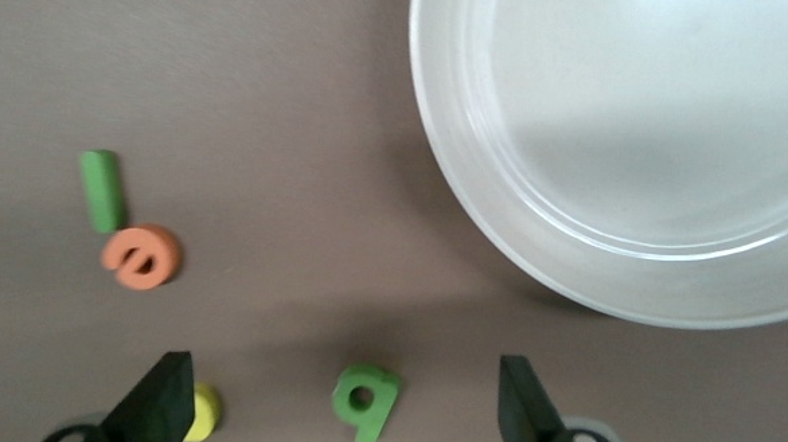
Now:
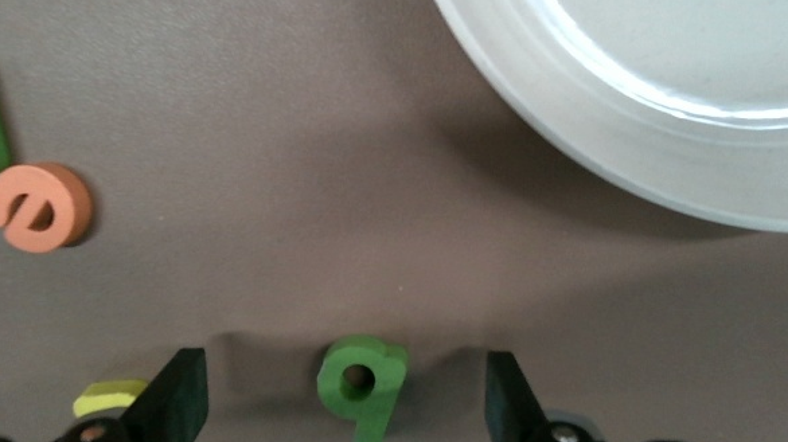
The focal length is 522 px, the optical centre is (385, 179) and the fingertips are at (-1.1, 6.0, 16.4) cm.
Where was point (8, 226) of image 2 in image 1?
[120, 269]
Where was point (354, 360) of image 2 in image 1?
[360, 383]
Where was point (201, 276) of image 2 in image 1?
[252, 313]
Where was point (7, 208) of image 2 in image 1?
[121, 257]
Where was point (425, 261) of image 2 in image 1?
[418, 315]
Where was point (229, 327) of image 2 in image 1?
[269, 351]
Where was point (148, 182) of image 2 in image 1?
[222, 244]
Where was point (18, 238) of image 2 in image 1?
[126, 278]
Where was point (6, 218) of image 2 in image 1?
[119, 264]
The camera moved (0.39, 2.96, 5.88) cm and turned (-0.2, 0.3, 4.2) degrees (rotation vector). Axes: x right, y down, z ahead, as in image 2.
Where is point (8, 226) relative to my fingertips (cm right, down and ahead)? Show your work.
Same point in image 1: (120, 269)
Lens distortion: small
Corrected for the turn = (120, 269) rotated by (0.2, -0.3, -4.2) degrees = (124, 287)
Shift in x = 124 - 8 = 116 px
Pixels from centre = 124 - 385 = -261 px
Depth = (focal length * move right - pixels from centre * move ahead) / shift = (522 * 0.39 - (-261) * 5.88) / 116 = (203.58 - (-1534.68)) / 116 = 1738.26 / 116 = 15.0 cm
Right of the camera ≈ -11.0 cm
Down from the camera ≈ 1.4 cm
From the fingertips = (right, down, depth) - fingertips = (-11.0, 1.4, 15.0) - (-1.1, 6.0, 16.4) = (-9.9, -4.6, -1.4) cm
Is that point where the fingertips would close? no
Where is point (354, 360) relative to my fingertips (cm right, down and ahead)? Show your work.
Same point in image 1: (360, 383)
Lens distortion: small, but the point shifts too little to triangulate reliably
Depth by eye ≈ 15.0 cm
Right of the camera = (x - centre x) * depth / focal length = (354 - 385) * 15.0 / 522 = -0.9 cm
Down from the camera = (y - centre y) * depth / focal length = (360 - 179) * 15.0 / 522 = 5.2 cm
From the fingertips = (right, down, depth) - fingertips = (-0.9, 5.2, 15.0) - (-1.1, 6.0, 16.4) = (0.2, -0.8, -1.4) cm
Is that point where the fingertips would close? yes
